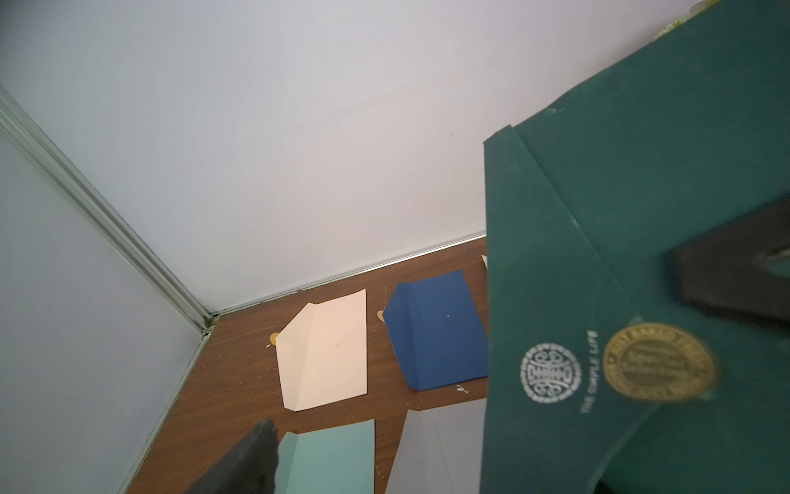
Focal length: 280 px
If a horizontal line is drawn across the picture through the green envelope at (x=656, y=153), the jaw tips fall below it.
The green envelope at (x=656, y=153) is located 125 mm from the end effector's fingertips.
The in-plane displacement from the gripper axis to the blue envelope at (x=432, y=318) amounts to 61 mm to the right and 189 mm down.
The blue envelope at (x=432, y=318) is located 372 mm from the end effector's fingertips.
